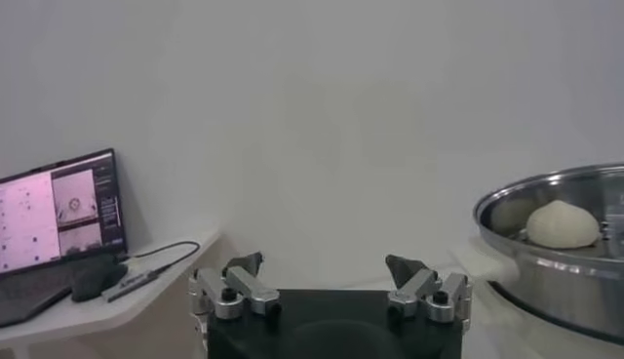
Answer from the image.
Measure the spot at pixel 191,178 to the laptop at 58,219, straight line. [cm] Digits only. 34.0
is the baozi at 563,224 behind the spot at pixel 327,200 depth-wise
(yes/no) No.
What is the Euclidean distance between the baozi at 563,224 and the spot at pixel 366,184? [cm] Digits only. 37.0
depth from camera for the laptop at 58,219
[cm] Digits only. 76.7
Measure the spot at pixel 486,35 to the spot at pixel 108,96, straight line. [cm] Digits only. 84.8
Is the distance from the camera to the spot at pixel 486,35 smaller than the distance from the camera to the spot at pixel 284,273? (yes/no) Yes.
